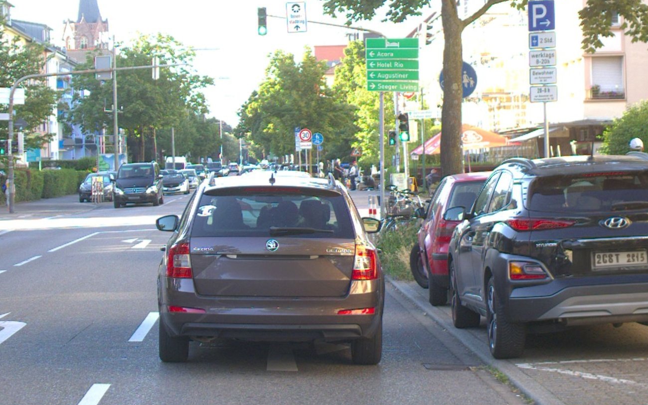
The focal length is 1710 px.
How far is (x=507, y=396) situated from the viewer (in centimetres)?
1166

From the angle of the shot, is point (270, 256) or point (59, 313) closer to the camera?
point (270, 256)

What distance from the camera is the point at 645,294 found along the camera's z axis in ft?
42.4

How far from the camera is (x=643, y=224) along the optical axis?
42.9ft

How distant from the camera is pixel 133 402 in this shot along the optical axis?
11.0 m

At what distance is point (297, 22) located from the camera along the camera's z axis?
4925cm

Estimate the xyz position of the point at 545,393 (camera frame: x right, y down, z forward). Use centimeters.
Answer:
(151, 130, 1172)

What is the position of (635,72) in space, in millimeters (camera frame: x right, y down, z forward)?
(12040, -4992, 66476)

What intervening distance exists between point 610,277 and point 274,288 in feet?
8.74

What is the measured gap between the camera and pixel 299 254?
12.1 meters

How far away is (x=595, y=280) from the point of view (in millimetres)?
13045

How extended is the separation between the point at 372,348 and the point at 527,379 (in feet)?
3.82

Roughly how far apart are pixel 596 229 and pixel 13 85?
2526 inches

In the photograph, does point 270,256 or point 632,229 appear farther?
point 632,229

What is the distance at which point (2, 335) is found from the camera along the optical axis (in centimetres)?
1511

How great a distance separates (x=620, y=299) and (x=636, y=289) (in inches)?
6.8

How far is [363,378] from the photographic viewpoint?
41.3 feet

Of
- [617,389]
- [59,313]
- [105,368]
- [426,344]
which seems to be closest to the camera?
[617,389]

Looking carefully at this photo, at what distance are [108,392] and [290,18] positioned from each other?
126 ft

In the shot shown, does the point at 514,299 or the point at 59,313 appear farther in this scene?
the point at 59,313

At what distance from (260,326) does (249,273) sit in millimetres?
402

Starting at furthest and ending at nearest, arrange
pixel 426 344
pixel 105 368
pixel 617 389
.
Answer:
pixel 426 344, pixel 105 368, pixel 617 389

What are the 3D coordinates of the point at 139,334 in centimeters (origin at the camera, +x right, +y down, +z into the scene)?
(-168, 119, 1549)
